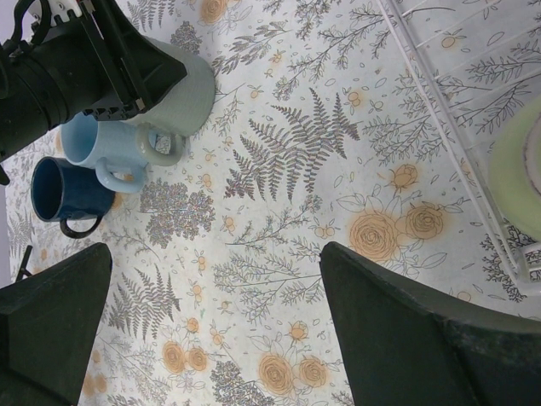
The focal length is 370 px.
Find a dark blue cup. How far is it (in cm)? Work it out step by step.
Position in the image: (69, 194)
Edges: (33, 173), (102, 217)
Span in the image = sqrt((102 - 33)^2 + (217 - 173)^2) = 82 px
Actual span: about 11.3 cm
Depth = focal length * actual span / span in the image = 370 * 11.3 / 82 = 51.0 cm
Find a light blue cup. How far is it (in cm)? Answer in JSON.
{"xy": [106, 146], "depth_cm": 43.2}
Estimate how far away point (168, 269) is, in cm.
47.0
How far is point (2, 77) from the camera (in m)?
0.235
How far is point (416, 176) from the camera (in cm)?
29.4
